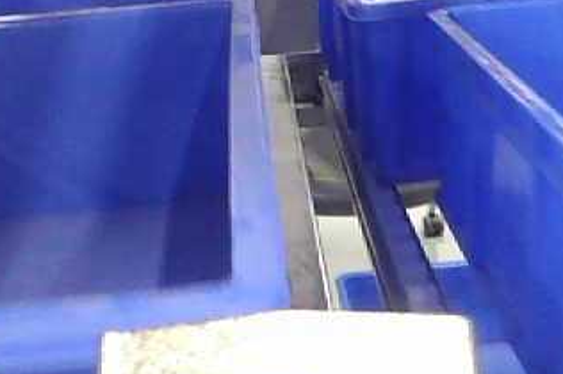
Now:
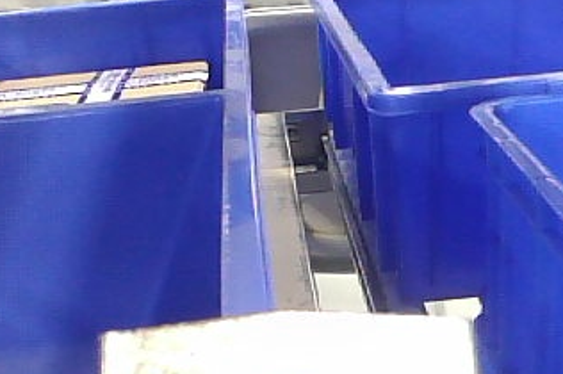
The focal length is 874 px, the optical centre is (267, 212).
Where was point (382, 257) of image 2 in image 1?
[362, 152]
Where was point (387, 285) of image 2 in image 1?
[366, 174]
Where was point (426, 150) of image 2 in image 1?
[398, 51]
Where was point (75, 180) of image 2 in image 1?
[113, 71]
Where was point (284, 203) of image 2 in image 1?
[283, 116]
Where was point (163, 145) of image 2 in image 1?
[183, 42]
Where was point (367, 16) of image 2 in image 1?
out of view
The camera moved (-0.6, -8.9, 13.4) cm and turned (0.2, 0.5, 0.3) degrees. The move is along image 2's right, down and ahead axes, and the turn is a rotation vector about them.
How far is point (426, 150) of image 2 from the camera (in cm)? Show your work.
Same point in image 1: (398, 51)
Lens distortion: small
Corrected for the turn = (398, 51) rotated by (-0.2, -0.5, -0.3) degrees = (389, 54)
Parallax in y = 54 − 150 = -96 px
Pixels from centre = 54 − 212 = -158 px
Depth = (focal length × move down − pixels from centre × move ahead) ÷ parallax = (874 × (-8.9) − (-158) × 13.4) ÷ (-96) = (-7778.6 − (-2117.2)) ÷ (-96) = -5661.4 ÷ (-96) = 59.0 cm
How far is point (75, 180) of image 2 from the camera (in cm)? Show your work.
Same point in image 1: (113, 71)
Lens distortion: small
Corrected for the turn = (113, 71) rotated by (-0.2, -0.5, -0.3) degrees = (104, 75)
Parallax in y = 75 − 180 = -105 px
Pixels from centre = 75 − 212 = -137 px
Depth = (focal length × move down − pixels from centre × move ahead) ÷ parallax = (874 × (-8.9) − (-137) × 13.4) ÷ (-105) = (-7778.6 − (-1835.8)) ÷ (-105) = -5942.8 ÷ (-105) = 56.6 cm
